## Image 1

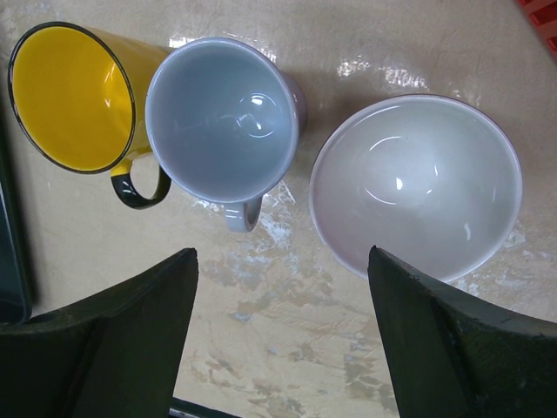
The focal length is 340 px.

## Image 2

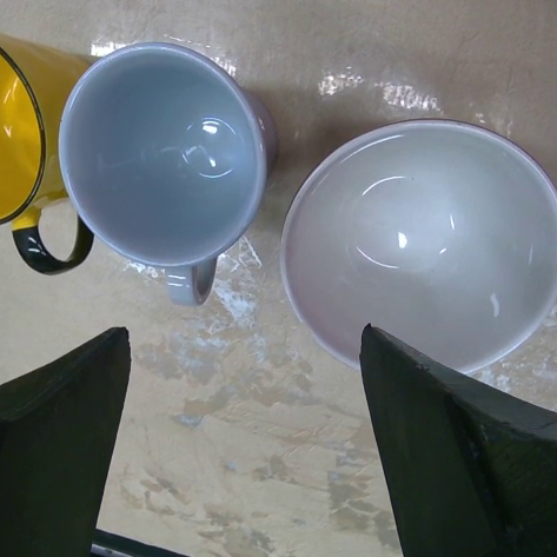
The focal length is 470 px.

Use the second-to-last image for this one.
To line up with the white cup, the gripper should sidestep right.
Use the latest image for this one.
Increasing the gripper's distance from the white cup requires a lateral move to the left.
